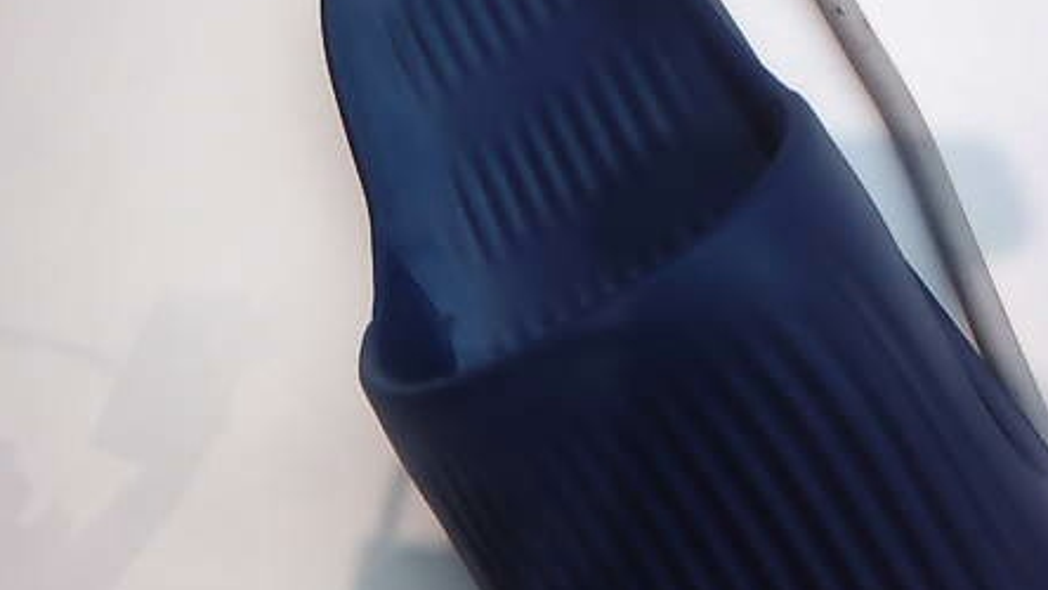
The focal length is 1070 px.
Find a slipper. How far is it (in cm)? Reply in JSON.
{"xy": [758, 518], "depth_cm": 17.0}
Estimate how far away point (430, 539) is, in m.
0.268
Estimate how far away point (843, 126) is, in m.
0.247
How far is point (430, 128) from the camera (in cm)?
25.6
